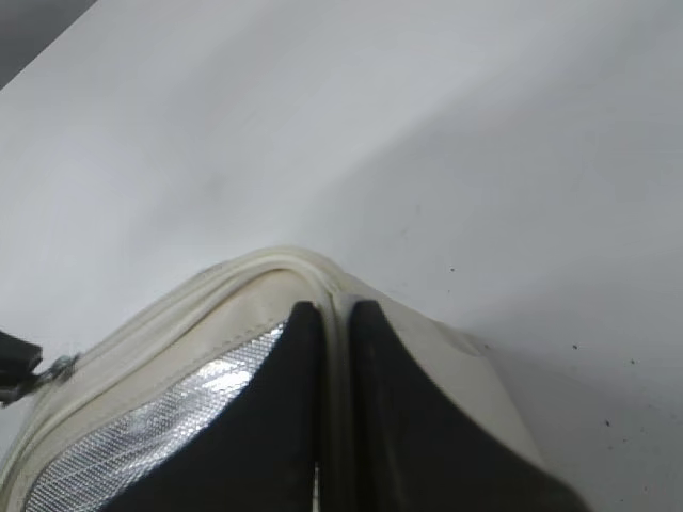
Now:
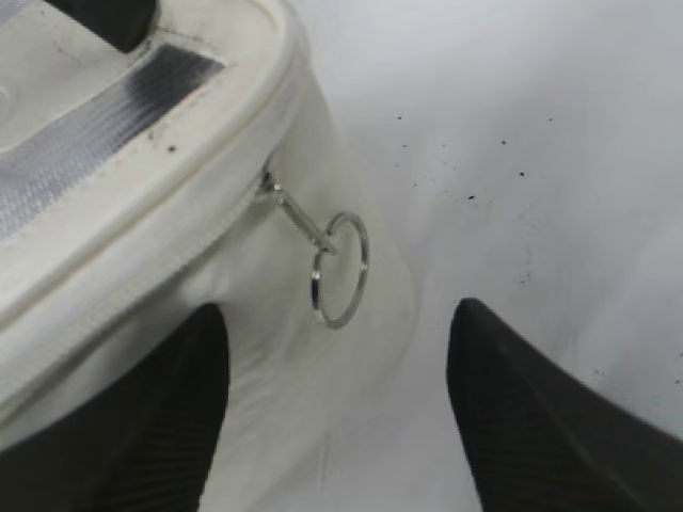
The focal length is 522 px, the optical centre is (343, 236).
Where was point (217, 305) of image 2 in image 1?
on the gripper
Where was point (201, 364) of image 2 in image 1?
on the gripper
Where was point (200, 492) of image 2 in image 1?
on the gripper
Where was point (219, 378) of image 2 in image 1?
on the gripper
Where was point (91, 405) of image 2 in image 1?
on the gripper
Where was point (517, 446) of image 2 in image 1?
on the gripper
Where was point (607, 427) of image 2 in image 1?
on the gripper
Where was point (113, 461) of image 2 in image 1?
on the gripper
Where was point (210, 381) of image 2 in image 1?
on the gripper
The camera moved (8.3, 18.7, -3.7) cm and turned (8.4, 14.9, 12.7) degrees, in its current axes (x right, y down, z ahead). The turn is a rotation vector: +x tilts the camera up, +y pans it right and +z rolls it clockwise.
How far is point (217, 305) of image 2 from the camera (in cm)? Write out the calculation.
Match in image 1: it moves with the camera, so can't triangulate
Estimated depth ≈ 11.7 cm
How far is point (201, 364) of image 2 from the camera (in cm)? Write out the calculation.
Match in image 1: it moves with the camera, so can't triangulate
Estimated depth ≈ 10.0 cm
